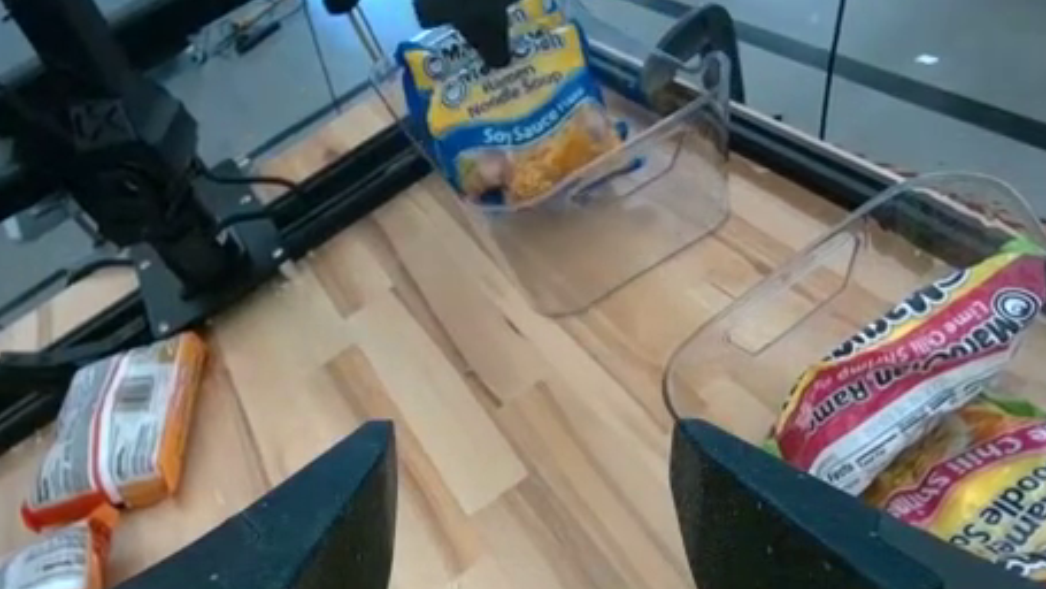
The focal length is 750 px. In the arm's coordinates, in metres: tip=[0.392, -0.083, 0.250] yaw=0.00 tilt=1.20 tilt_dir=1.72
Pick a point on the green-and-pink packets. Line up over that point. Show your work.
Green-and-pink packets: pixel (985, 419)
Going straight down, the gripper lands: below the image
Offset right in the image ≈ 0.132 m
Offset up in the image ≈ 0.122 m
Image right, in the arm's axes = (cos(yaw), sin(yaw)) = (cos(0.00), sin(0.00)) = (1.000, 0.000)
Image up, in the arm's axes = (-sin(yaw), cos(yaw)) = (0.000, 1.000)
Move = offset right · image right + offset up · image up = 0.132 · (1.000, 0.000) + 0.122 · (0.000, 1.000) = (0.132, 0.122) m
Target = tip + move = (0.392, -0.083) + (0.132, 0.122) = (0.524, 0.039) m
Distance to move = √(0.132² + 0.122²) = 0.180 m
Lined up before the move (within 0.02 m)? 0.180 ≥ 0.02, so no
